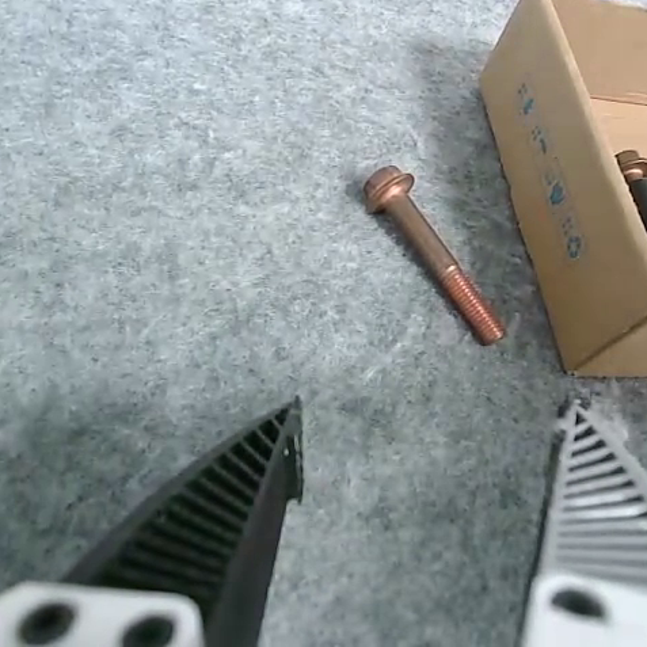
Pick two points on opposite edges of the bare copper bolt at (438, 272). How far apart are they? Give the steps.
Actual size ≈ 7.6 cm
Opposite edges: (377, 170), (479, 341)
Size in the image = sqrt((479 - 377)^2 + (341 - 170)^2) = 199 px
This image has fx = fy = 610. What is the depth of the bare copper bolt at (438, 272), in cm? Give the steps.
Distance = focal length * actual size / size in the image = 610 * 7.6 / 199 = 23.3 cm
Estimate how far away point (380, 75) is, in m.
0.294
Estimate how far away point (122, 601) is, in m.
0.074
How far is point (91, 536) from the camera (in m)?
0.159
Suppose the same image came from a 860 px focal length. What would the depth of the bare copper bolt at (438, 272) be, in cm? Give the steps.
Distance = focal length * actual size / size in the image = 860 * 7.6 / 199 = 32.8 cm
